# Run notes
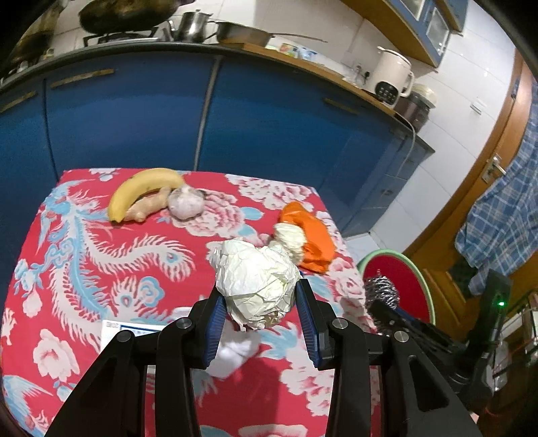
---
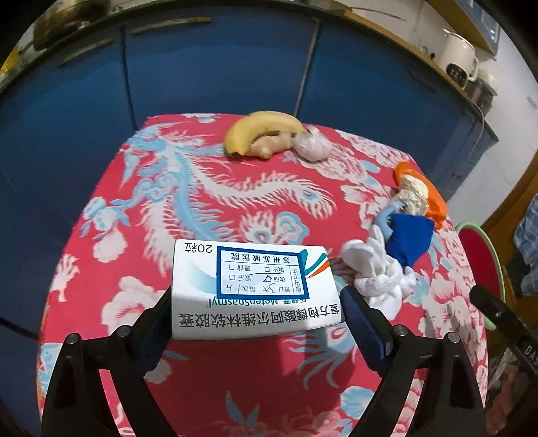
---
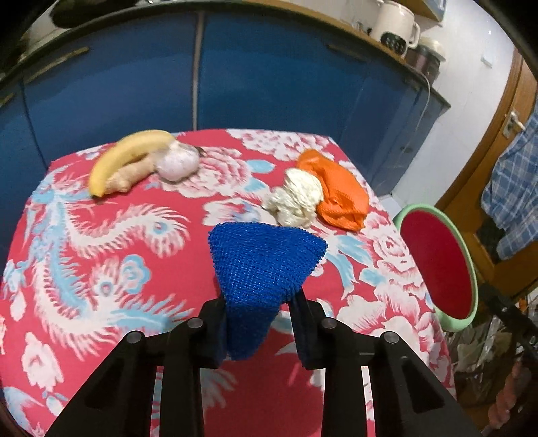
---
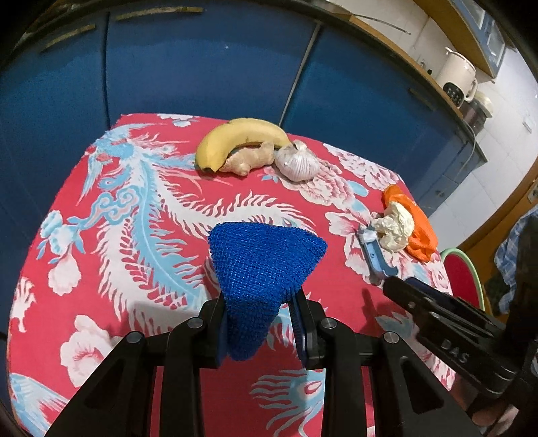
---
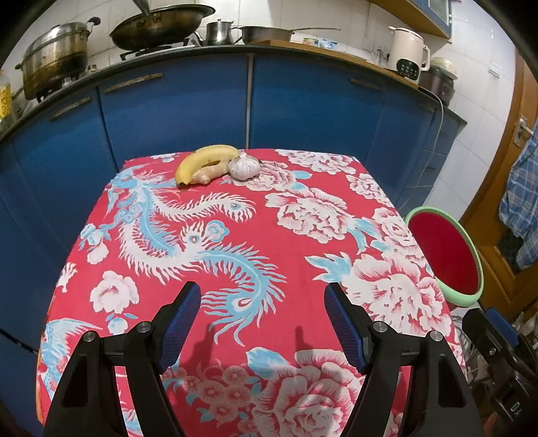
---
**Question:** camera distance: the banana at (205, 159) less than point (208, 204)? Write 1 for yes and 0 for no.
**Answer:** 0

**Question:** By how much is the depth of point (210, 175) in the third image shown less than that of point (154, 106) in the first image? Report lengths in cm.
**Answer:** 8.1 cm

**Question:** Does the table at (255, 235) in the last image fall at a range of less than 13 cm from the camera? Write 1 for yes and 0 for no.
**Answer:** 0

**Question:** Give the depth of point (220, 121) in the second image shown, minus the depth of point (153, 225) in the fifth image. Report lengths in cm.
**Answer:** 4.9 cm

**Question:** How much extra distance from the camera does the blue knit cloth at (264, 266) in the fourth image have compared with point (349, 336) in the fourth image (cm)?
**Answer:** 3.1 cm

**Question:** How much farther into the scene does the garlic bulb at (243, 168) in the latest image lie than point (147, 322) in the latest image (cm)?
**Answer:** 26.2 cm

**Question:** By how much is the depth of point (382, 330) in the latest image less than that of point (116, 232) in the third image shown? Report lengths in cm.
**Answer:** 10.6 cm

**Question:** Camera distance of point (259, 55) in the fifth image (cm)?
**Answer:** 36.9 cm

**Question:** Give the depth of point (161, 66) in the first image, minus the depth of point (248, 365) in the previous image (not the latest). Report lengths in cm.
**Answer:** 14.5 cm

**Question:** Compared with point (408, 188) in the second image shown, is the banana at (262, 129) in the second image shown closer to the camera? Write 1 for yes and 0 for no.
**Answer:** 0

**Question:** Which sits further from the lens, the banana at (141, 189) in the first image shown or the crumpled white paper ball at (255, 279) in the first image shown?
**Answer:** The banana

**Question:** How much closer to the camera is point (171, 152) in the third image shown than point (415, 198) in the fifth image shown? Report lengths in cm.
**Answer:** 83.7 cm

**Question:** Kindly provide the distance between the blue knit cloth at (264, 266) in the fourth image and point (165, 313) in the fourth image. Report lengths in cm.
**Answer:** 8.7 cm

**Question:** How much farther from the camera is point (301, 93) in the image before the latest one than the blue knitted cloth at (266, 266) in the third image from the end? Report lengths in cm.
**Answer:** 26.5 cm

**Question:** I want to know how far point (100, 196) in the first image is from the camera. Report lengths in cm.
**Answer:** 26.6 cm

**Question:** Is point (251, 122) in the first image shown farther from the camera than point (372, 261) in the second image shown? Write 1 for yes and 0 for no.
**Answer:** 1

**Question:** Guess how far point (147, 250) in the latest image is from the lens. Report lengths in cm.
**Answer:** 23.8 cm

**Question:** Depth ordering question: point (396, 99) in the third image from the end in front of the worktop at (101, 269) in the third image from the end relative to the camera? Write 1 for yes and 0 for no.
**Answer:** 0

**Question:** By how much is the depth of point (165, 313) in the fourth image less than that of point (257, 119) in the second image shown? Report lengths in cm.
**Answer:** 14.0 cm

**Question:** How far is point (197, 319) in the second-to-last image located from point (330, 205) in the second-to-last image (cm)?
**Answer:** 20.8 cm

